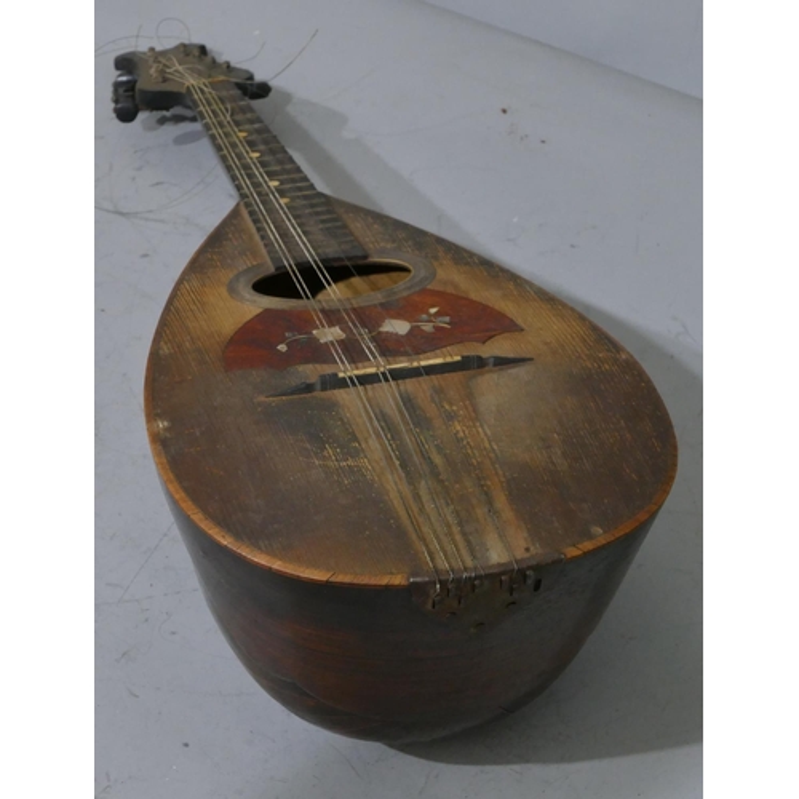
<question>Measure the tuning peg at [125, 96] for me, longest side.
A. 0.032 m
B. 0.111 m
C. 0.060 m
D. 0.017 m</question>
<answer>A</answer>
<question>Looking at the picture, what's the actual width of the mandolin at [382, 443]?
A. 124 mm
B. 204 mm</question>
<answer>B</answer>
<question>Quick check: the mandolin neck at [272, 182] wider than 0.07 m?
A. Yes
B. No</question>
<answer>B</answer>
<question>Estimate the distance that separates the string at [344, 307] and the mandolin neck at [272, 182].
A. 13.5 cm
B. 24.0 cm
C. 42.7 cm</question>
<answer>A</answer>
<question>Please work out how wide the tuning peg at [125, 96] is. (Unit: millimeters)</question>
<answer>15 mm</answer>
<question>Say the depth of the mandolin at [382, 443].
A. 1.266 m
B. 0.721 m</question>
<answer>B</answer>
